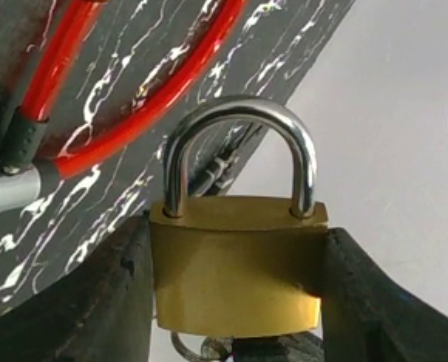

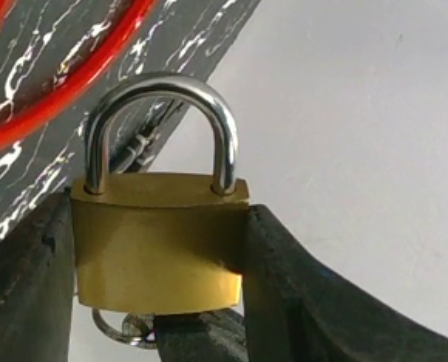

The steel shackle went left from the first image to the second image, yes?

yes

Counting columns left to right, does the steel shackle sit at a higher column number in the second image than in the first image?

no

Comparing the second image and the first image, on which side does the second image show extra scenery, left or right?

right

